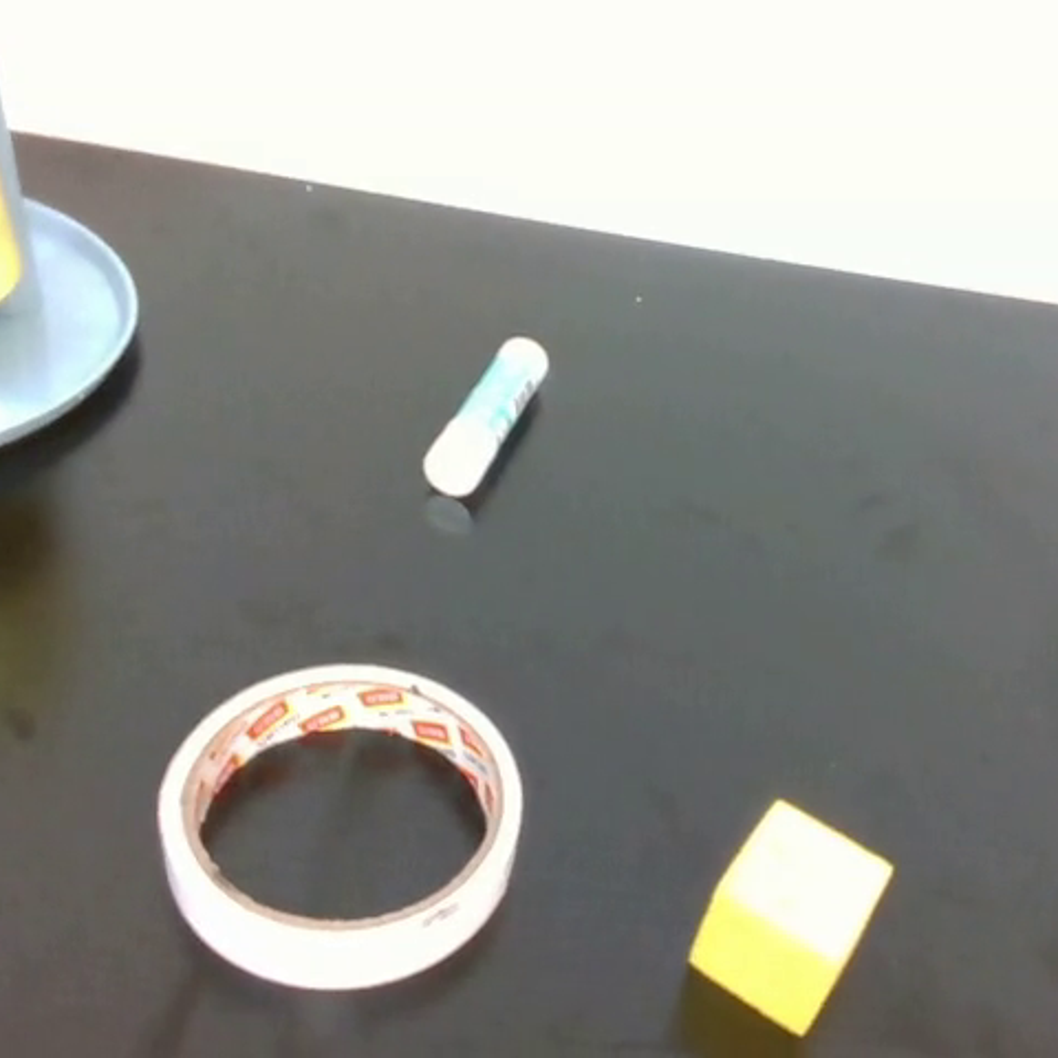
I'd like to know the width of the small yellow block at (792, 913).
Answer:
4 centimeters
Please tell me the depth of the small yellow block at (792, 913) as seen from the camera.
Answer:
34 centimeters
